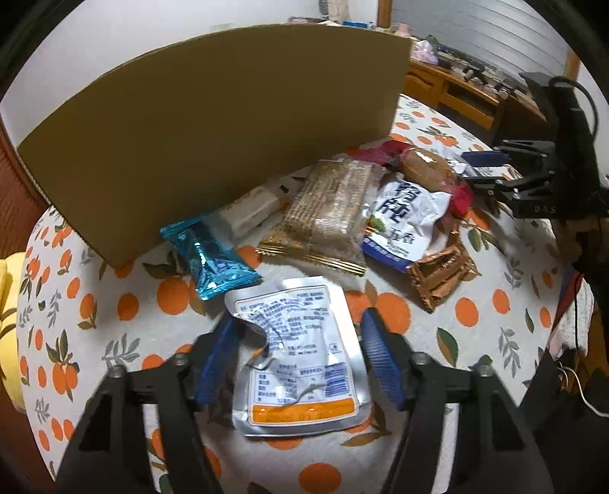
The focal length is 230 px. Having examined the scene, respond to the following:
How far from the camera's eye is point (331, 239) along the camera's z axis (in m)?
0.126

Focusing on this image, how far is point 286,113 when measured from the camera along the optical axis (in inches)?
5.39

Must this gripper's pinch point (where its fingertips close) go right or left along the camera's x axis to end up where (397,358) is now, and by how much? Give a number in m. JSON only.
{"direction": "right", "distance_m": 0.035}

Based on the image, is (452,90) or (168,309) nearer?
(168,309)

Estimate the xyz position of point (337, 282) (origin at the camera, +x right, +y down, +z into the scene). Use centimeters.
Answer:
(2.0, 1.8, 13.6)

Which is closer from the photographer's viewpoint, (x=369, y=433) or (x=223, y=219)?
(x=369, y=433)

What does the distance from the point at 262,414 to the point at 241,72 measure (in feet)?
0.559

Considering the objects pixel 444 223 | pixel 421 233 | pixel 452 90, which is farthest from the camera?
pixel 452 90

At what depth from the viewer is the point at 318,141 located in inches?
7.01

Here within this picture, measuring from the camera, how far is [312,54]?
4.23 inches

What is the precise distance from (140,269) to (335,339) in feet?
0.454

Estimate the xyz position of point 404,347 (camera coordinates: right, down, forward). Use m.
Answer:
(0.041, 0.038, 0.082)

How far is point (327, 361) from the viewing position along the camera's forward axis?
3.87 inches

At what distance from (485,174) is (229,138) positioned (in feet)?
0.929

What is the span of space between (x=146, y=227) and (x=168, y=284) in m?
0.042

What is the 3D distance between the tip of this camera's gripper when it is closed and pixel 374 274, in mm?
50

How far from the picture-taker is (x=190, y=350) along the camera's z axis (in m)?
0.080

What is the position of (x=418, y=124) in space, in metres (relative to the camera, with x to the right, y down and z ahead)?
(0.163, -0.179, 0.264)

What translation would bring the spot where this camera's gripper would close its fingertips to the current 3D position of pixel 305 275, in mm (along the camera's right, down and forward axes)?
(2, -21, 7)

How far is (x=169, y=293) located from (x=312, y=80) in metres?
0.167

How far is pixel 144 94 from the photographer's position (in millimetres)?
72

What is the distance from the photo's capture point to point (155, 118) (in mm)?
86

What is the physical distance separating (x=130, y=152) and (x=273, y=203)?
0.324 ft

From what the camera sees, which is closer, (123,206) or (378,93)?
(123,206)

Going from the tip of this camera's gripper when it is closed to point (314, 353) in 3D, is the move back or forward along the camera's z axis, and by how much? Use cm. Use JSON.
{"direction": "back", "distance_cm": 3.2}

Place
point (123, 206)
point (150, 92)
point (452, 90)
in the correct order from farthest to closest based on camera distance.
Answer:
point (452, 90) > point (123, 206) > point (150, 92)

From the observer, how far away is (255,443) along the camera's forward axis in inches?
3.36
